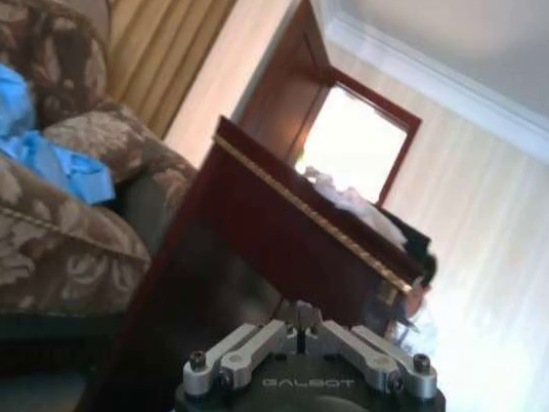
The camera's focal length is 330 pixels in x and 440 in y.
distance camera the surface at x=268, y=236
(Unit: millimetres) 663mm
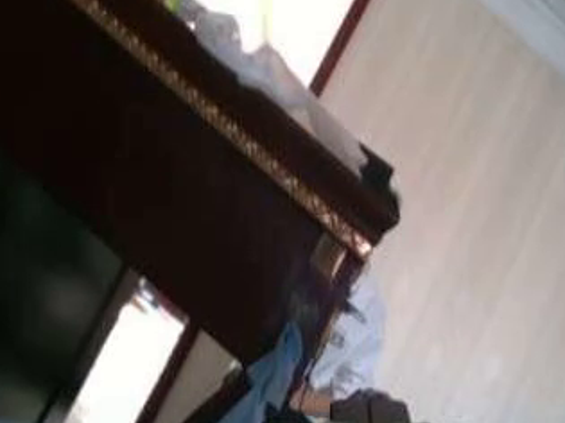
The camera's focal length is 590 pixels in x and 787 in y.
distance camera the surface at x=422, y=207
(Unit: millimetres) 2781mm
